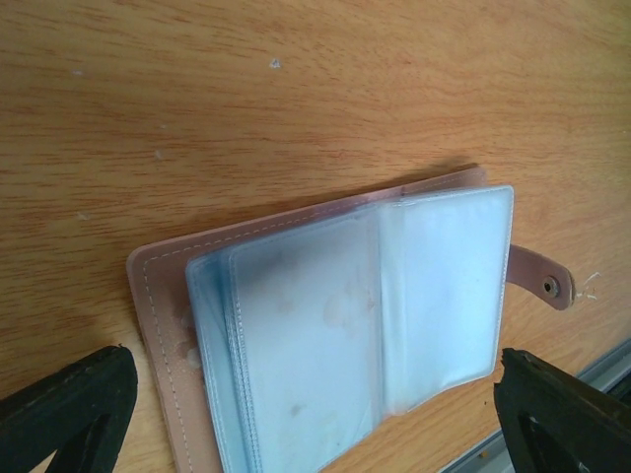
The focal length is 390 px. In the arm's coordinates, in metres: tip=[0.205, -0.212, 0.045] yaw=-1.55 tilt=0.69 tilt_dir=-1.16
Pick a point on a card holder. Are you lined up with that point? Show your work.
Card holder: pixel (338, 320)
Going straight down, the gripper lands at: (264, 333)
Offset right in the picture ≈ 0.028 m
Offset up in the picture ≈ -0.004 m
Picture right, in the arm's axes = (cos(yaw), sin(yaw)) = (cos(-1.55), sin(-1.55)) = (0.021, -1.000)
Picture up, in the arm's axes = (-sin(yaw), cos(yaw)) = (1.000, 0.021)
Move = offset right × picture right + offset up × picture up = 0.028 × (0.021, -1.000) + (-0.004) × (1.000, 0.021) = (-0.003, -0.028) m
Target = tip + move = (0.205, -0.212) + (-0.003, -0.028) = (0.202, -0.240) m
Length of the move = √((-0.003)² + (-0.028)²) = 0.028 m
Lined up (within 0.02 m)? 0.028 ≥ 0.02, so no
